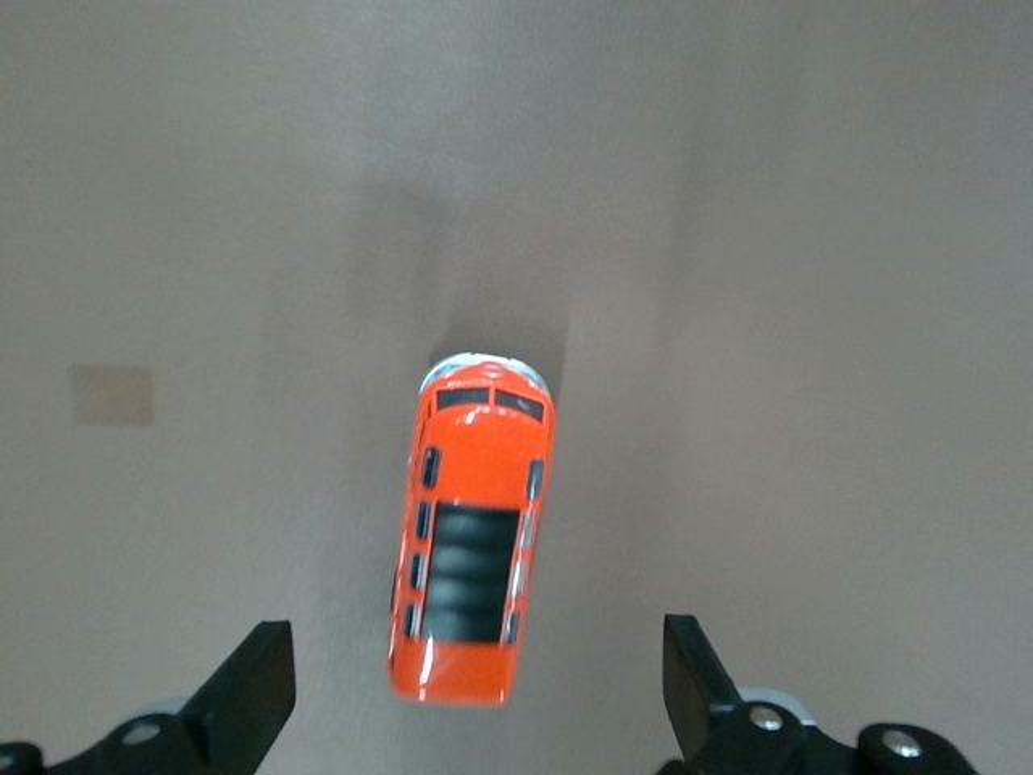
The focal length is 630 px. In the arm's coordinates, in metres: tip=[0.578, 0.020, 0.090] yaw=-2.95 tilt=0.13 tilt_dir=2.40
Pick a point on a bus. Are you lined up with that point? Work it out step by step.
Bus: pixel (470, 543)
Spot straight below the gripper: (479, 552)
Offset right in the picture ≈ -0.002 m
Offset up in the picture ≈ 0.004 m
Picture right, in the arm's axes = (cos(yaw), sin(yaw)) = (cos(-2.95), sin(-2.95)) = (-0.982, -0.190)
Picture up, in the arm's axes = (-sin(yaw), cos(yaw)) = (0.190, -0.982)
Move = offset right × picture right + offset up × picture up = -0.002 × (-0.982, -0.190) + 0.004 × (0.190, -0.982) = (0.003, -0.004) m
Goal = tip + move = (0.578, 0.020) + (0.003, -0.004) = (0.581, 0.016) m
Distance to move = √(0.003² + (-0.004)²) = 0.005 m
Lined up (within 0.02 m)? 0.005 < 0.02, so yes
